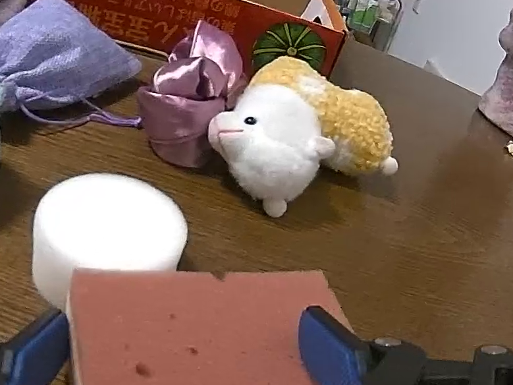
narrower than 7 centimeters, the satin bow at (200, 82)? yes
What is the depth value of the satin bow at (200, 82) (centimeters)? The satin bow at (200, 82) sits about 26.3 centimeters away.
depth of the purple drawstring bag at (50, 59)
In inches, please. 11.3 inches or so.
